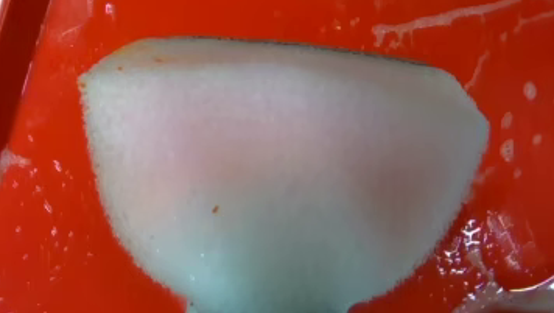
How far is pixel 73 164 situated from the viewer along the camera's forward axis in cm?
19.9

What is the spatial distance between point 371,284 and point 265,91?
3.2 cm

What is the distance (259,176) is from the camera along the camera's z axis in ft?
0.238

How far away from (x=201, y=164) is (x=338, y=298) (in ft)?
0.089

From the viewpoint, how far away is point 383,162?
74 mm

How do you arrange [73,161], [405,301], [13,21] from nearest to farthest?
[13,21] < [73,161] < [405,301]

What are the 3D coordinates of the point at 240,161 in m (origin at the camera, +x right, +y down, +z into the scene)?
(-0.005, 0.001, 0.072)

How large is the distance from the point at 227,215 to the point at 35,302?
16.5 centimetres

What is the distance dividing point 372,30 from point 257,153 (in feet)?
0.537

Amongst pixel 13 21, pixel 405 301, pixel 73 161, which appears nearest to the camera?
pixel 13 21

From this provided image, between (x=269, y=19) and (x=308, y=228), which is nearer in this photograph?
(x=308, y=228)

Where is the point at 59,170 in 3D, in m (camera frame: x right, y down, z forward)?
(-0.085, 0.005, 0.198)

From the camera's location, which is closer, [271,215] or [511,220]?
[271,215]

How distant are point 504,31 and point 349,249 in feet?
0.663

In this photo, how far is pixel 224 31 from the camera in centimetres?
20.5

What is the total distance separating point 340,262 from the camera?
7.4cm

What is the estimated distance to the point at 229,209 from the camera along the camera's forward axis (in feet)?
0.237

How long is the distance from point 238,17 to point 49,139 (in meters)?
0.089

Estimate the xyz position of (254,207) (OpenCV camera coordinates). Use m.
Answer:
(-0.003, 0.007, 0.073)

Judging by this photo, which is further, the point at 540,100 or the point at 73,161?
the point at 540,100

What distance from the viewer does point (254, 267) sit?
0.072m

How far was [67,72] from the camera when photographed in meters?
0.193

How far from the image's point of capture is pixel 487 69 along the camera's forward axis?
236 millimetres
